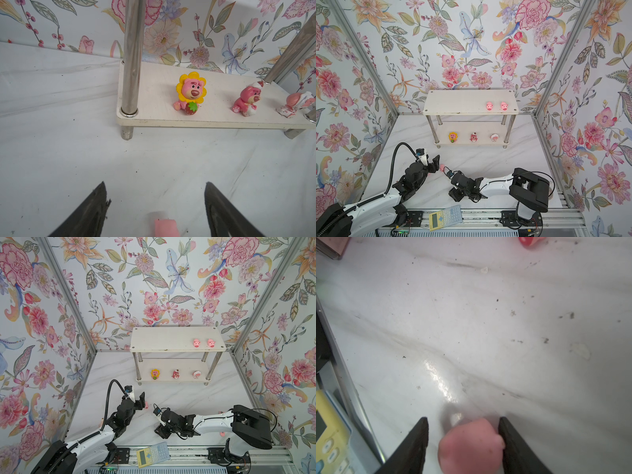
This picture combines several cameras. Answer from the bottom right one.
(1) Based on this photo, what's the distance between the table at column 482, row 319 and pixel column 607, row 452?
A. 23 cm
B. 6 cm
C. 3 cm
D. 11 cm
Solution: D.
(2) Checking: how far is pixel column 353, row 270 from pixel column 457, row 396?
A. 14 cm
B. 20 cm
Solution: B.
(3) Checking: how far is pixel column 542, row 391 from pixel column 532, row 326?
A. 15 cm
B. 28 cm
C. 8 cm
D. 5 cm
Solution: D.
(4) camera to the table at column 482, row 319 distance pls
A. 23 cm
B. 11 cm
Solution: B.
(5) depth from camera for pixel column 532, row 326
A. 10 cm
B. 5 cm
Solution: A.
